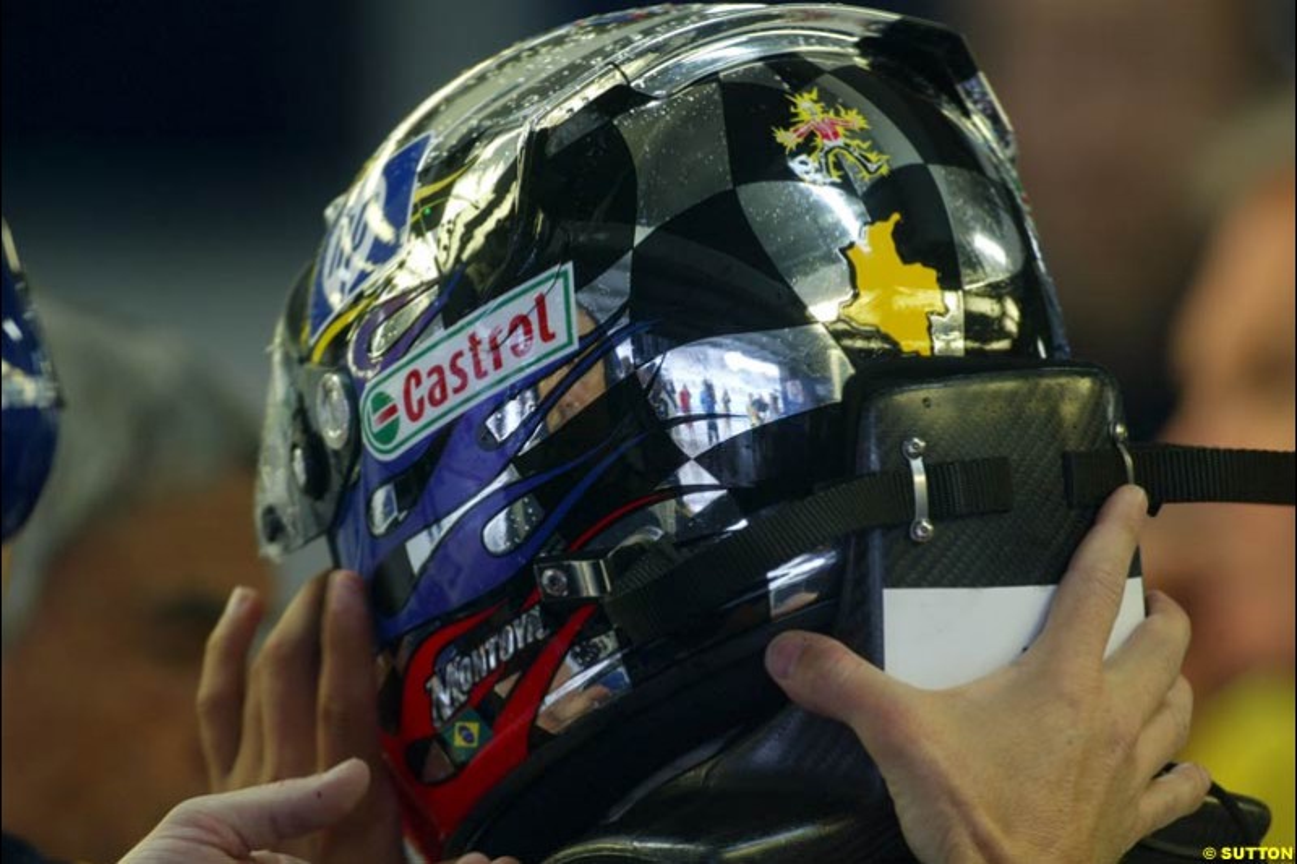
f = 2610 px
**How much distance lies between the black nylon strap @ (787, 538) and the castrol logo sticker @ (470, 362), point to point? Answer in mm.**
Straight line: 136 millimeters.

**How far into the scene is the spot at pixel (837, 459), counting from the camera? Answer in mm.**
About 875 millimeters from the camera.

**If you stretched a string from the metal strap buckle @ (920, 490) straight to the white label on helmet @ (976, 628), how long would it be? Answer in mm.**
My estimate is 51 millimeters.

